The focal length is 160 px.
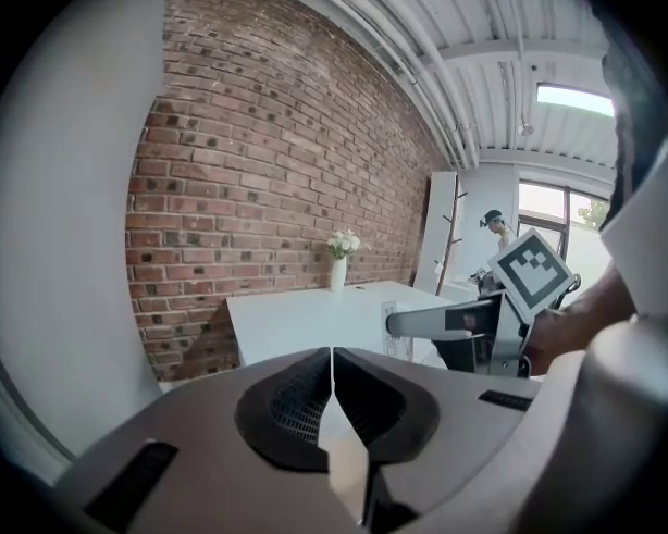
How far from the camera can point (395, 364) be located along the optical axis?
77 mm

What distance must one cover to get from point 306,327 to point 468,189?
3298 mm

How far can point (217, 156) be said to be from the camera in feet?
1.459

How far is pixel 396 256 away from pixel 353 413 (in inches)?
58.36

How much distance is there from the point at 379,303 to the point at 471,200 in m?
2.824

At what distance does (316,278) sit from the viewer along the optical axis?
0.881 meters

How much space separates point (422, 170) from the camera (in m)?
1.497

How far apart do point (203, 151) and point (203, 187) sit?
132mm

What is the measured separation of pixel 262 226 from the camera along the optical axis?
630mm

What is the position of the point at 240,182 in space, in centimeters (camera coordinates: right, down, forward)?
(-34.9, -32.0, 52.9)

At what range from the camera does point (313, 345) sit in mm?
424

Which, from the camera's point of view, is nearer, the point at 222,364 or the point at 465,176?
the point at 222,364

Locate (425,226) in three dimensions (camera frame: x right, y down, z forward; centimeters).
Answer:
(99.0, -43.5, 161.4)

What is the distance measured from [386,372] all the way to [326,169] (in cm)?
88.6

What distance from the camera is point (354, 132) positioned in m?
0.812

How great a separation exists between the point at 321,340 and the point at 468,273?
2.876 m

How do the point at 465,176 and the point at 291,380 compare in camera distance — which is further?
the point at 465,176

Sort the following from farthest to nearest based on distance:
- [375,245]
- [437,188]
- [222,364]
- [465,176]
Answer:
[465,176] > [437,188] > [375,245] > [222,364]

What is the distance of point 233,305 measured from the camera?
54.5 cm

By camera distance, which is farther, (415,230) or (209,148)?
(415,230)

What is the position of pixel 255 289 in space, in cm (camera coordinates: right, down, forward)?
(-34.1, 9.9, 66.6)

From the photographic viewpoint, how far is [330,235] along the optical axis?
877 mm

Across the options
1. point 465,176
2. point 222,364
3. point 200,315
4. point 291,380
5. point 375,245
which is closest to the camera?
point 291,380
